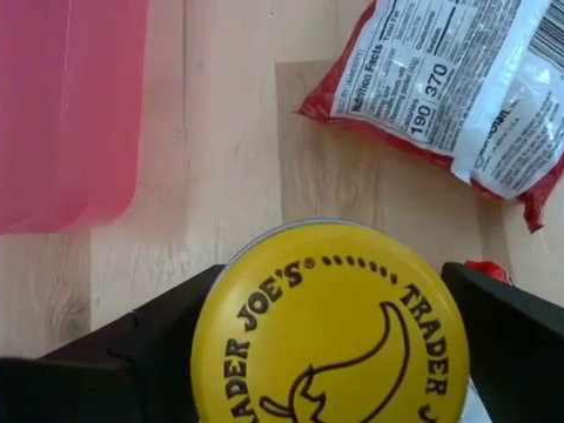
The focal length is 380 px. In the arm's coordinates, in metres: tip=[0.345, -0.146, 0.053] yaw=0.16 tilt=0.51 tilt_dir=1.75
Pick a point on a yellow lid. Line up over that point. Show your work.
Yellow lid: at (329, 344)
Going straight down, the gripper lands at: (342, 282)
Error right in the image ≈ -0.006 m
Error up in the image ≈ -0.011 m
Image right, in the arm's axes = (cos(yaw), sin(yaw)) = (cos(0.16), sin(0.16)) = (0.987, 0.159)
Image up, in the arm's axes = (-sin(yaw), cos(yaw)) = (-0.159, 0.987)
Move = error right × image right + error up × image up = -0.006 × (0.987, 0.159) + (-0.011) × (-0.159, 0.987) = (-0.004, -0.012) m
New position = tip + move = (0.345, -0.146) + (-0.004, -0.012) = (0.341, -0.158) m
Length of the move = √((-0.004)² + (-0.012)²) = 0.013 m
Lined up before the move (within 0.02 m)? 0.013 < 0.02, so yes
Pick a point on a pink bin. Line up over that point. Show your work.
Pink bin: at (37, 59)
Going straight down, the gripper lands at: (342, 282)
Error right in the image ≈ -0.141 m
Error up in the image ≈ 0.104 m
Image right, in the arm's axes = (cos(yaw), sin(yaw)) = (cos(0.16), sin(0.16)) = (0.987, 0.159)
Image up, in the arm's axes = (-sin(yaw), cos(yaw)) = (-0.159, 0.987)
Move = error right × image right + error up × image up = -0.141 × (0.987, 0.159) + 0.104 × (-0.159, 0.987) = (-0.156, 0.080) m
New position = tip + move = (0.345, -0.146) + (-0.156, 0.080) = (0.189, -0.066) m
Length of the move = √((-0.156)² + 0.080²) = 0.175 m
Lined up before the move (within 0.02 m)? 0.175 ≥ 0.02, so no
